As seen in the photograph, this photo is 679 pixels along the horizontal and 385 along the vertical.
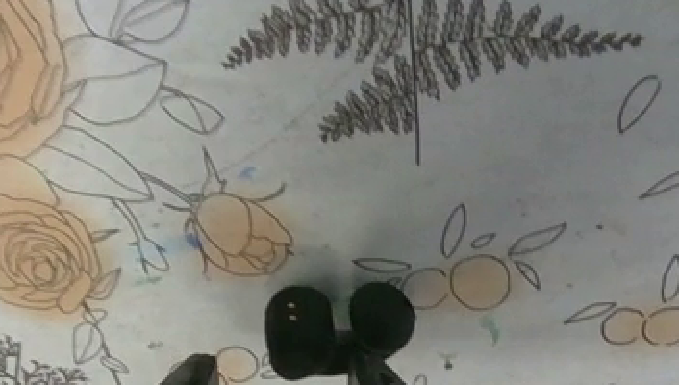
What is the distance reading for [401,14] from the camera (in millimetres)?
125

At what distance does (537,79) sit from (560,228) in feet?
0.094

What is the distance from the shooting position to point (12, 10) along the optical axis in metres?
0.125

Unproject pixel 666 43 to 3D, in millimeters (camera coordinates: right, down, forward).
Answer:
(48, -22, 127)

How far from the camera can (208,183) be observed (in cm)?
14.2

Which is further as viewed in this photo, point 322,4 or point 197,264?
point 197,264

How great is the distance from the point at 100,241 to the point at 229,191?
27 millimetres

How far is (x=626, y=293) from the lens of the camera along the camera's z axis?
0.153 metres

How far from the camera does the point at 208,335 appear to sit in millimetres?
161

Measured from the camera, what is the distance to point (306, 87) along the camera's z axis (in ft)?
0.432

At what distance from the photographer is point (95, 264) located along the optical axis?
152 millimetres

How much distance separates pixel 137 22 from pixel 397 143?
0.147ft

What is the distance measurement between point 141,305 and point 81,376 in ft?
0.084

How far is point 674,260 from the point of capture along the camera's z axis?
0.149m

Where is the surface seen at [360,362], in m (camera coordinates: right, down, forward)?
(0.003, 0.028, 0.135)

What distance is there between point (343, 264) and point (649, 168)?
2.11 inches

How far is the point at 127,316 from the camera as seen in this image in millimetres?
159

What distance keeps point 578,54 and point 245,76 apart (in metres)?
0.050

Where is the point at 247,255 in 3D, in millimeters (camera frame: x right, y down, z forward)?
(-17, 11, 150)

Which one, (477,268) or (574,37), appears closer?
(574,37)
